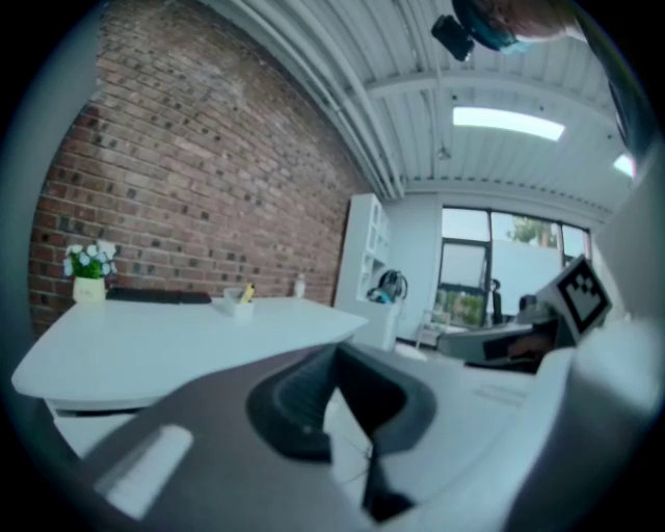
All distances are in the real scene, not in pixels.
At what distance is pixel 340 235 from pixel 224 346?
1508mm

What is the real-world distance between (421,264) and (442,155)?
62.30 inches

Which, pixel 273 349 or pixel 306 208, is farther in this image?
pixel 306 208

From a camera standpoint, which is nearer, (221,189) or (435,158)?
(221,189)

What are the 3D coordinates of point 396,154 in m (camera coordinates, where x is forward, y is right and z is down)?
(1.938, 0.942, -1.678)

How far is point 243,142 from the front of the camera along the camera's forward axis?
0.68 meters

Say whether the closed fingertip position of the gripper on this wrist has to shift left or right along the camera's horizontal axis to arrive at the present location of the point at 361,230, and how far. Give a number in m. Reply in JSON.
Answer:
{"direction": "right", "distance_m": 0.284}

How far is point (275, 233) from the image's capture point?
99.5 centimetres

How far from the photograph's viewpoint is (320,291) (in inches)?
59.44

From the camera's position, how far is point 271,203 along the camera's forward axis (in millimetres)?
928

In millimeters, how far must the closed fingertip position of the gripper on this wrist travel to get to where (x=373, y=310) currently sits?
1408

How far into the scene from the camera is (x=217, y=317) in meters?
0.49

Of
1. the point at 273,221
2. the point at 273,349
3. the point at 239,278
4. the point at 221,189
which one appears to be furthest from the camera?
the point at 273,221

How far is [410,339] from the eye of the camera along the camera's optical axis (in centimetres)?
221.1

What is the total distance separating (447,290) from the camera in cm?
223.9

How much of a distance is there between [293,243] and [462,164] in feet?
8.81

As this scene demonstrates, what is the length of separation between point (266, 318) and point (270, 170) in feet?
2.89

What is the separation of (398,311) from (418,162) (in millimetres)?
2248

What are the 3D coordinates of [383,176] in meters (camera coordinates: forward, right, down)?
(1.971, 0.719, -1.285)

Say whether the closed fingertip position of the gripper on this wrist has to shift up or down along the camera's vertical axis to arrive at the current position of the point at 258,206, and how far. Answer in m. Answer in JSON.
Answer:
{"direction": "up", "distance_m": 0.419}

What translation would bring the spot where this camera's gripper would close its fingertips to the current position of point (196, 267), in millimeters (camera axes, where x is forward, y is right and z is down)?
(505, -662, -51)

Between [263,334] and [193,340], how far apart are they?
21.3 centimetres

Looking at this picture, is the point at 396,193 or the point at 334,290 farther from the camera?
the point at 396,193

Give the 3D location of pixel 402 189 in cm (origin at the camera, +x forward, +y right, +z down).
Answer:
(223.9, 111.5, -124.3)

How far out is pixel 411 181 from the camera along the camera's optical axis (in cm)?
243.4

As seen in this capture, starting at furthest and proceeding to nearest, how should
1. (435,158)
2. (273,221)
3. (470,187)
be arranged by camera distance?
1. (470,187)
2. (435,158)
3. (273,221)

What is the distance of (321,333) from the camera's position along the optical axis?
58.3 cm
